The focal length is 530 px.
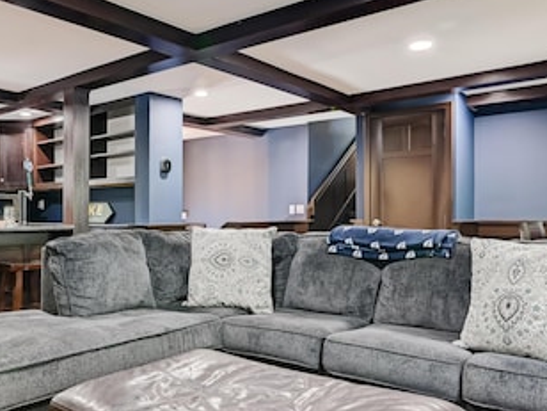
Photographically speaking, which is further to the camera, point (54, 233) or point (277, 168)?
point (277, 168)

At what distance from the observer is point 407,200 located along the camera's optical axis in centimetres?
638

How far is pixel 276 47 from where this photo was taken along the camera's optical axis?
428cm

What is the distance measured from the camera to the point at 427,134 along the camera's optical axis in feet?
20.6

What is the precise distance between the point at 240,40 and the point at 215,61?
0.60 meters

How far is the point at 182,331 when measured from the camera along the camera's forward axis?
2.66 m

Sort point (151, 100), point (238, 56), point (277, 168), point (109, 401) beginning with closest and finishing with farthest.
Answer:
point (109, 401) → point (238, 56) → point (151, 100) → point (277, 168)

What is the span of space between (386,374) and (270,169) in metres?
5.98

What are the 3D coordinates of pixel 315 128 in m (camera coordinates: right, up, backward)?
(0.56, 1.11, -7.89)

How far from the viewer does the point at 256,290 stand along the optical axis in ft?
10.1

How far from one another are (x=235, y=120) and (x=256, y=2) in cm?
377

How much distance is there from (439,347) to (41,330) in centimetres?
172

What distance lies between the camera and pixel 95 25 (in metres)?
3.27

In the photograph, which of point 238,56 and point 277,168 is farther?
point 277,168

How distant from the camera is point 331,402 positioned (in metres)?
1.59

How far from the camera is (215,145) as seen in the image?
28.6 feet

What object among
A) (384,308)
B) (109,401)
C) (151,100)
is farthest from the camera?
(151,100)

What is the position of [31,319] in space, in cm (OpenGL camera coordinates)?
(-121, -57, -245)

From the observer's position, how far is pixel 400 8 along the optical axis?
3544 mm

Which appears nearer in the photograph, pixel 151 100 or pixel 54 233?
pixel 54 233

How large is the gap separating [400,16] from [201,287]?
228cm

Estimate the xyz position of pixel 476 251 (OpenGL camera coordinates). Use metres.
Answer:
(0.91, -0.21, -2.59)

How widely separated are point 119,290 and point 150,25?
1836mm
